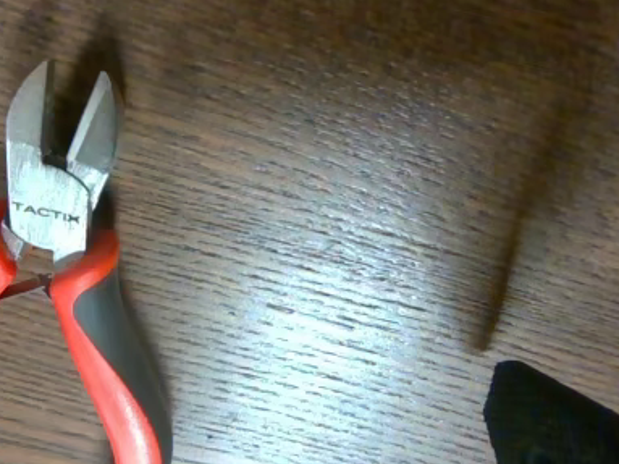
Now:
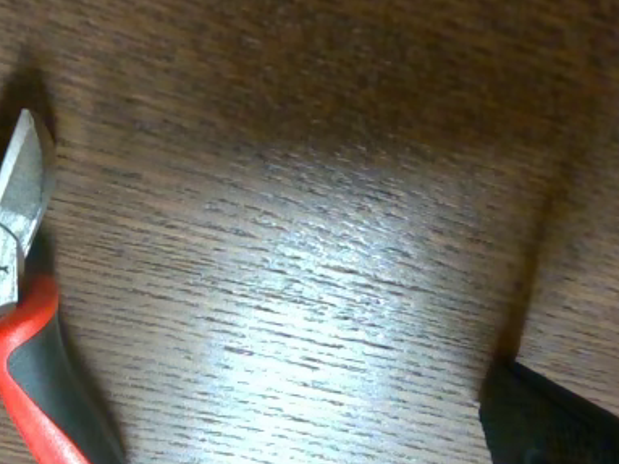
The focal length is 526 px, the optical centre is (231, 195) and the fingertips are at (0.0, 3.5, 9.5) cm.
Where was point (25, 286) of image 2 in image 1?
[91, 238]
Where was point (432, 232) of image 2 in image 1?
[467, 197]
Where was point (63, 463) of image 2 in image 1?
[118, 405]
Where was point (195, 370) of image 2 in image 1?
[239, 326]
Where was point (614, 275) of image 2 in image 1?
out of view
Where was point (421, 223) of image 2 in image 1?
[456, 189]
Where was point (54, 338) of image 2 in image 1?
[113, 290]
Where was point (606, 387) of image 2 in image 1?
out of view
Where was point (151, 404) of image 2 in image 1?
[195, 358]
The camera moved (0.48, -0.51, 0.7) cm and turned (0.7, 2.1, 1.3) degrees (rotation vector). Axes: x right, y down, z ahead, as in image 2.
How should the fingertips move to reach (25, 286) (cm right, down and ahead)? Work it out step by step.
In image 1: (91, 238)
Lens distortion: small
Without the rotation = (91, 238) rotated by (-0.7, -2.1, -1.3) degrees = (71, 248)
Shift in x = 71 − 25 = 46 px
Pixels from centre = 71 − 231 = -160 px
Depth = (focal length × move right − pixels from centre × move ahead) ÷ shift = (526 × 0.48 − (-160) × 0.7) ÷ 46 = (252.48 − (-112)) ÷ 46 = 364.48 ÷ 46 = 7.9 cm
Right of the camera = (x − centre x) × depth ÷ focal length = (25 − 231) × 7.9 ÷ 526 = -3.1 cm
Down from the camera = (y − centre y) × depth ÷ focal length = (286 − 195) × 7.9 ÷ 526 = 1.4 cm
Offset = (right, down, depth) − fingertips = (-3.1, 1.4, 7.9) − (0.0, 3.5, 9.5) = (-3.1, -2.1, -1.6) cm
Would closing now pinch that exact spot? no
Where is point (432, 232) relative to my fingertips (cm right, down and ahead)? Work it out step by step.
In image 1: (467, 197)
Lens distortion: small
Without the rotation = (467, 197) rotated by (-0.7, -2.1, -1.3) degrees = (444, 198)
Shift in y = 198 − 232 = -34 px
Pixels from centre = 198 − 195 = 3 px
Depth = (focal length × move down − pixels from centre × move ahead) ÷ shift = (526 × (-0.51) − 3 × 0.7) ÷ (-34) = (-268.26 − 2.1) ÷ (-34) = -270.36 ÷ (-34) = 8.0 cm
Right of the camera = (x − centre x) × depth ÷ focal length = (432 − 231) × 8.0 ÷ 526 = 3.1 cm
Down from the camera = (y − centre y) × depth ÷ focal length = (232 − 195) × 8.0 ÷ 526 = 0.6 cm
Offset = (right, down, depth) − fingertips = (3.1, 0.6, 8.0) − (0.0, 3.5, 9.5) = (3.1, -2.9, -1.5) cm
Would closing now pinch that exact spot? no
